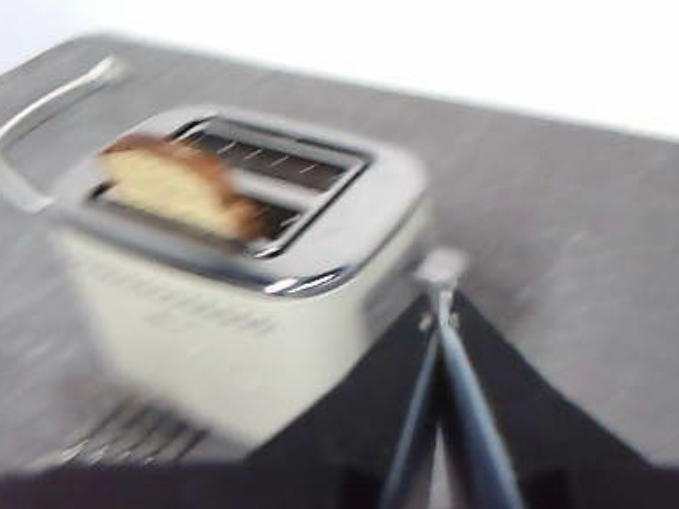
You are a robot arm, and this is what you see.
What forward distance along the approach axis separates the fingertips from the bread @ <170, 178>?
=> Still 0.347 m.
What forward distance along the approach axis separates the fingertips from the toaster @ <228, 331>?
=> Still 0.312 m.
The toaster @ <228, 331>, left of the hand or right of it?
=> Left, I think.
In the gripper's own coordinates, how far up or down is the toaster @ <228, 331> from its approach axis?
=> You'd move 0.204 m down.
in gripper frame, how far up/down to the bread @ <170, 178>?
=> It's 0.117 m down in the gripper's frame.
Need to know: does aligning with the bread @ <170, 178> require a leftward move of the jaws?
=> Yes
